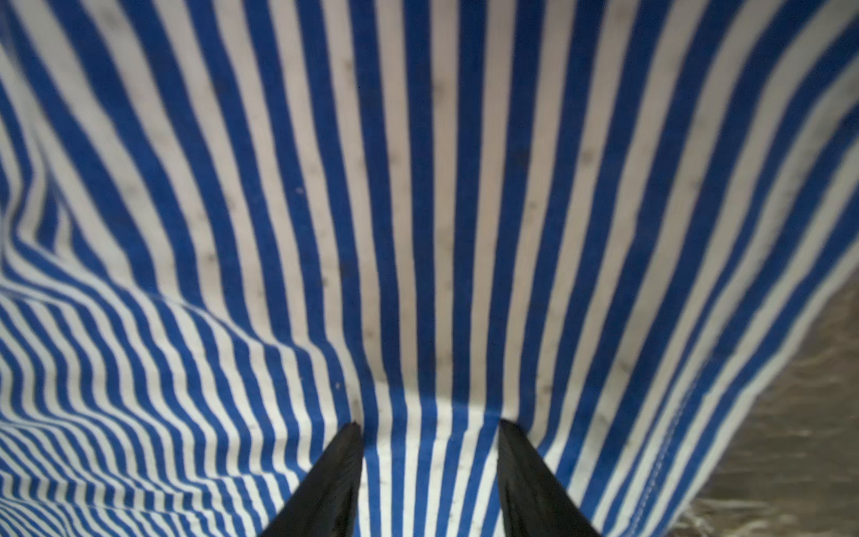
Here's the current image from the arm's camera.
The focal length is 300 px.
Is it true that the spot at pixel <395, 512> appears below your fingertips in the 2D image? Yes
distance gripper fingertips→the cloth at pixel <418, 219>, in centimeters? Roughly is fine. Around 7 centimeters
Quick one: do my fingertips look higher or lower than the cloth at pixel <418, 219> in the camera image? Lower
